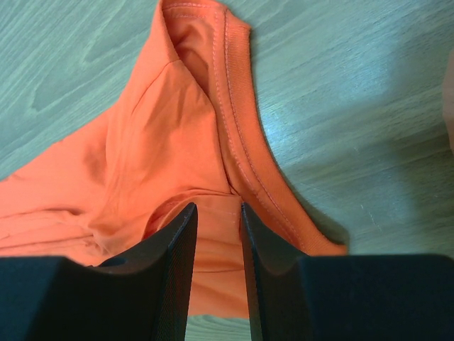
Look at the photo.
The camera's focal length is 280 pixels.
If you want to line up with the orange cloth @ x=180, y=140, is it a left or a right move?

Left for the orange cloth @ x=180, y=140.

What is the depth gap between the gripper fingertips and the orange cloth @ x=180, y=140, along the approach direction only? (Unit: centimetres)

Something like 8.1 cm.

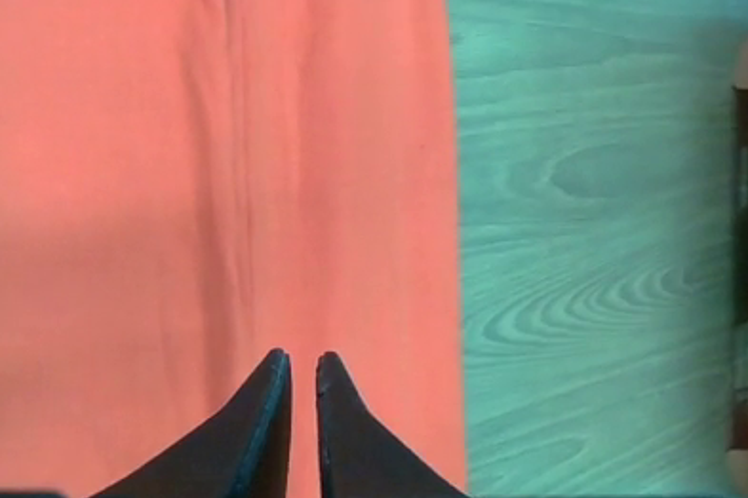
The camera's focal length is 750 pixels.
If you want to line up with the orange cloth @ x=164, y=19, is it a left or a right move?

Left for the orange cloth.

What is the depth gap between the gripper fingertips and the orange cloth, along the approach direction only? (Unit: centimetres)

Something like 15.1 cm.

